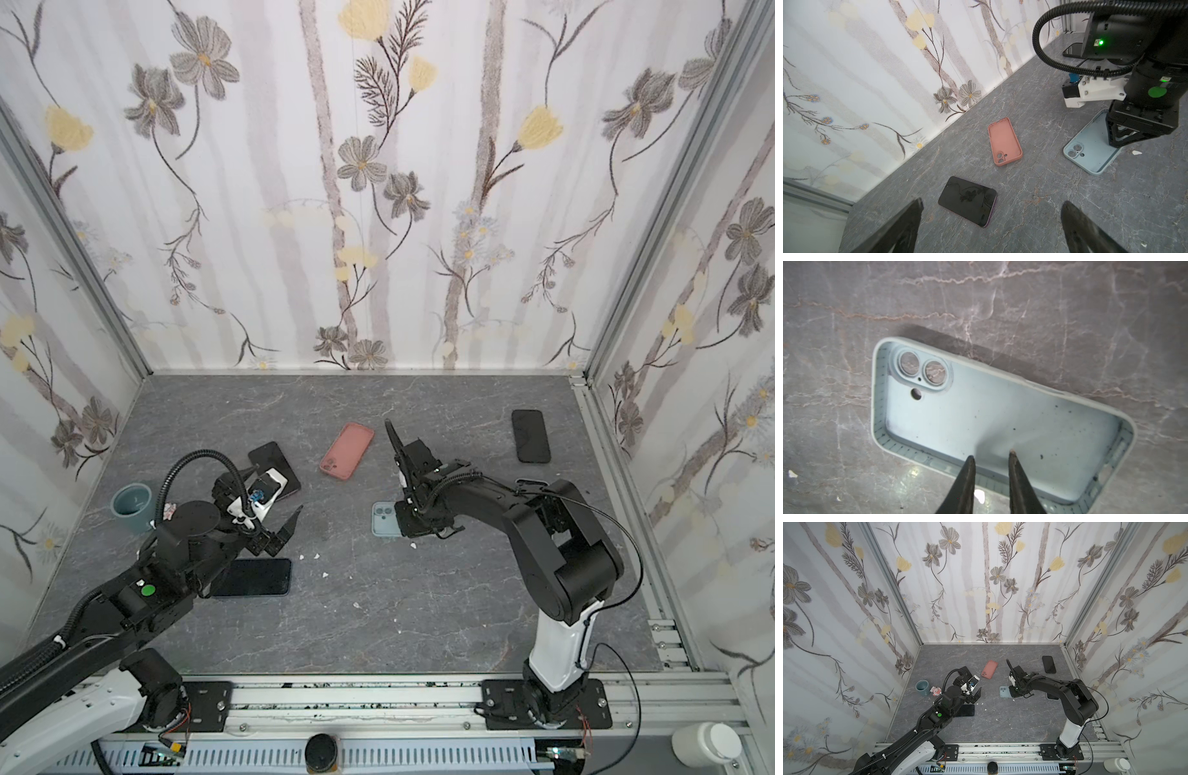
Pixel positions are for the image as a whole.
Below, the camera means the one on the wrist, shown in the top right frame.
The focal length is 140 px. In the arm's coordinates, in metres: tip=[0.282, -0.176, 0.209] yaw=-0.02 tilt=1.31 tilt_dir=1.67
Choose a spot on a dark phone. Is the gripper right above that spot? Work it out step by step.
Dark phone: pixel (967, 203)
Going straight down, the gripper lands at: (1040, 252)
Error right in the picture ≈ -0.140 m
Error up in the picture ≈ 0.086 m
Picture right, in the arm's axes = (cos(yaw), sin(yaw)) = (cos(-0.02), sin(-0.02)) = (1.000, -0.020)
Picture up, in the arm's axes = (-sin(yaw), cos(yaw)) = (0.020, 1.000)
Move = error right × picture right + error up × picture up = -0.140 × (1.000, -0.020) + 0.086 × (0.020, 1.000) = (-0.138, 0.089) m
Target = tip + move = (0.282, -0.176) + (-0.138, 0.089) = (0.144, -0.087) m
Length of the move = √((-0.138)² + 0.089²) = 0.164 m
Lined up (within 0.02 m)? 0.164 ≥ 0.02, so no
